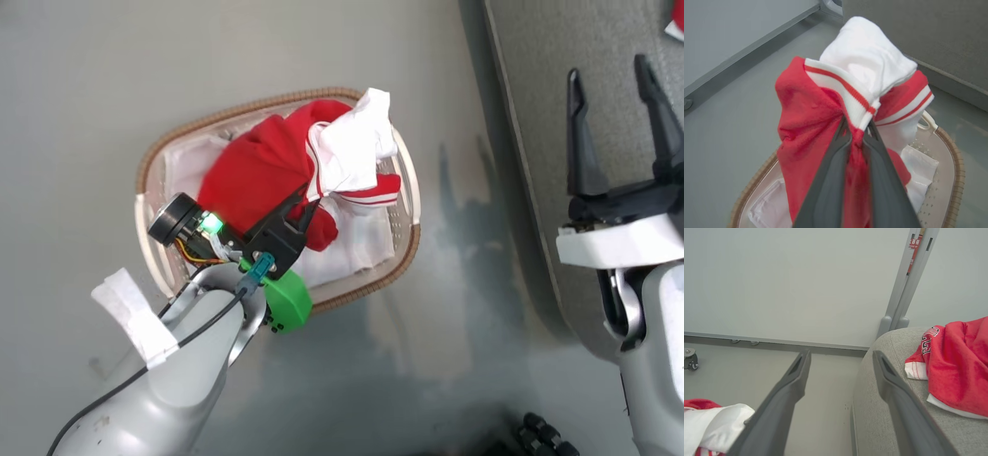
(1) Which is the more distant of the surface at <853, 112> and the white liner sheet located at <921, 165>?
A) the white liner sheet located at <921, 165> B) the surface at <853, 112>
Solution: A)
(2) The surface at <887, 55> is how far from the camera?
A) 2.8 cm B) 9.1 cm C) 5.1 cm
Solution: B)
(3) Please report the distance between the lens and the surface at <706, 151>.
A) 41.0 cm B) 64.1 cm
Solution: A)
